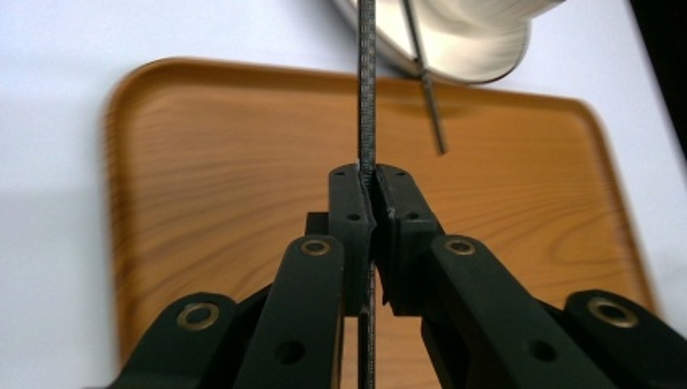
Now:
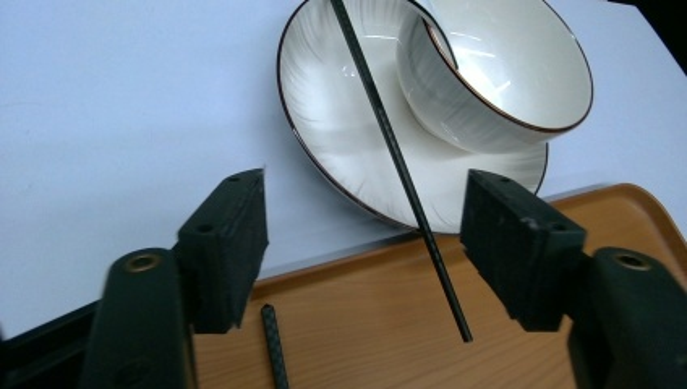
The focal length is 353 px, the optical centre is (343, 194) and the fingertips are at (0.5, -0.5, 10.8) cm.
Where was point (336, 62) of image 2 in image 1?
out of view
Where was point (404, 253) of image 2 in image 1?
[392, 91]
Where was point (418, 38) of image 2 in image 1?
out of view
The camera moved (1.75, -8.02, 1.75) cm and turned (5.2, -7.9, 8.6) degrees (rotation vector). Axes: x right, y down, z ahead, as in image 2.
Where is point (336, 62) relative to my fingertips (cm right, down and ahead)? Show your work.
Same point in image 1: out of view, so can't triangulate
Estimated depth ≈ 23.0 cm
Right of the camera = (x - centre x) × depth / focal length = (336 - 343) × 23.0 / 353 = -0.5 cm
Down from the camera = (y - centre y) × depth / focal length = (62 - 194) × 23.0 / 353 = -8.6 cm
From the fingertips = (right, down, depth) - fingertips = (-0.5, -8.6, 23.0) - (0.5, -0.5, 10.8) = (-1.0, -8.1, 12.2) cm
Between the fingers? no
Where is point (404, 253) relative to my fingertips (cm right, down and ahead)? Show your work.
Same point in image 1: (392, 91)
Lens distortion: small
With the camera's turn undone = (392, 91) rotated by (-5.2, 7.9, -8.6) degrees = (427, 113)
Parallax in y = 113 - 253 = -140 px
Pixels from centre = 113 - 194 = -81 px
Depth = (focal length × move down - pixels from centre × move ahead) / parallax = (353 × (-8.02) - (-81) × 1.75) / (-140) = (-2831.06 - (-141.75)) / (-140) = -2689.31 / (-140) = 19.2 cm
Right of the camera = (x - centre x) × depth / focal length = (404 - 343) × 19.2 / 353 = 3.3 cm
Down from the camera = (y - centre y) × depth / focal length = (253 - 194) × 19.2 / 353 = 3.2 cm
From the fingertips = (right, down, depth) - fingertips = (3.3, 3.2, 19.2) - (0.5, -0.5, 10.8) = (2.8, 3.7, 8.4) cm
Between the fingers? no
